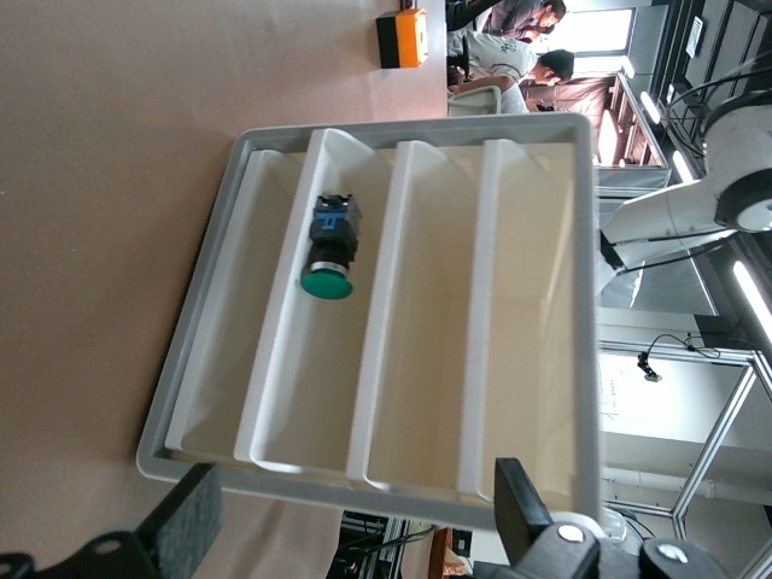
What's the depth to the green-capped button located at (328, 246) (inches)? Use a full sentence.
Looking through the camera, the green-capped button located at (328, 246) is about 13.9 in away.
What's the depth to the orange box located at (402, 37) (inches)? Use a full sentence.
Looking through the camera, the orange box located at (402, 37) is about 28.6 in away.
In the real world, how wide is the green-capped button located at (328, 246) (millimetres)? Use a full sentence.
From the image, the width of the green-capped button located at (328, 246) is estimated at 35 mm.
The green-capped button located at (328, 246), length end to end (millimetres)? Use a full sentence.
Measured end to end, the green-capped button located at (328, 246) is approximately 82 mm.
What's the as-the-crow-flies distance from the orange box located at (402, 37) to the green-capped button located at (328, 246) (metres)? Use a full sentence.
The segment joining the orange box located at (402, 37) and the green-capped button located at (328, 246) has a length of 0.526 m.
